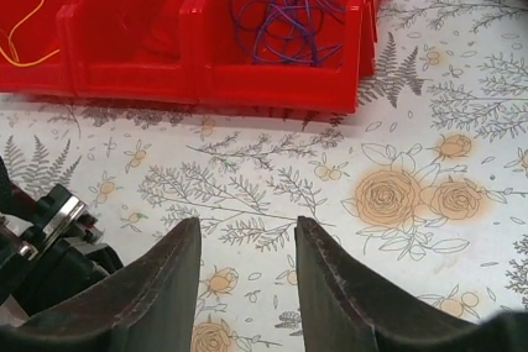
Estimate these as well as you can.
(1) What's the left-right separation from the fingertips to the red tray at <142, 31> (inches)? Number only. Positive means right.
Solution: -4.1
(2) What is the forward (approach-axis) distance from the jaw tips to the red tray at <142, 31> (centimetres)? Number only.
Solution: 31.4
